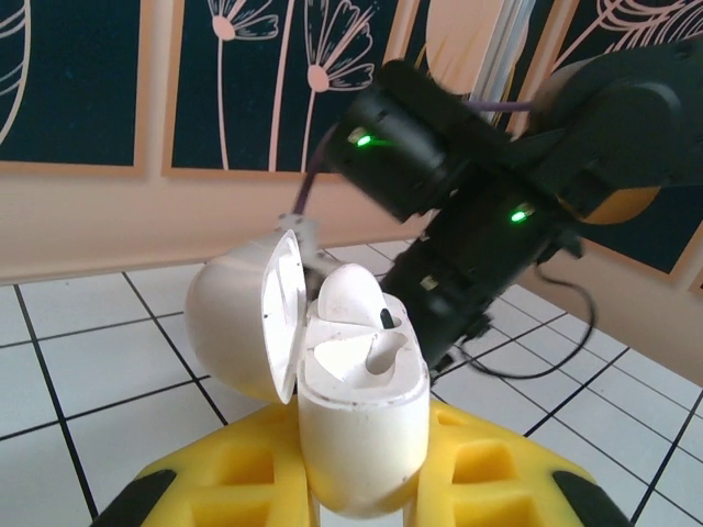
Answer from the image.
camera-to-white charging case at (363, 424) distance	2.3 inches
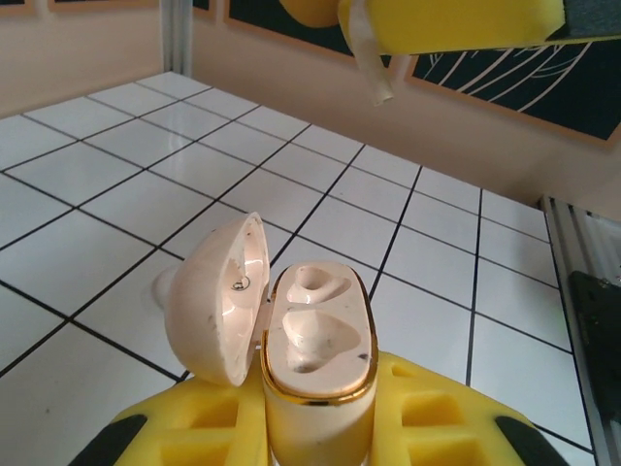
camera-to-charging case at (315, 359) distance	3.0 inches
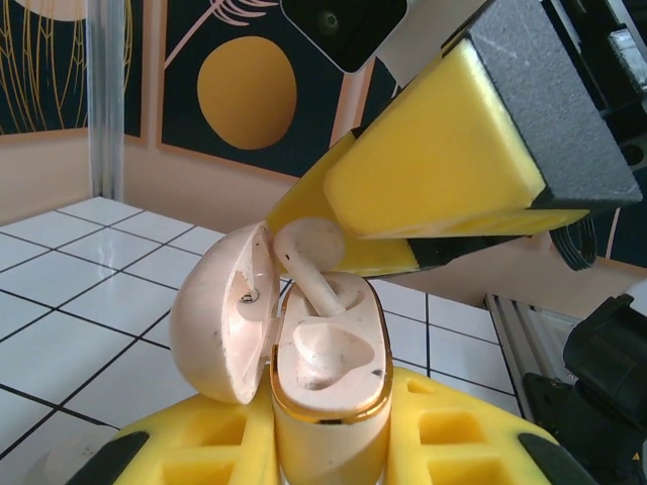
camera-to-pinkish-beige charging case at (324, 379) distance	2.9 inches
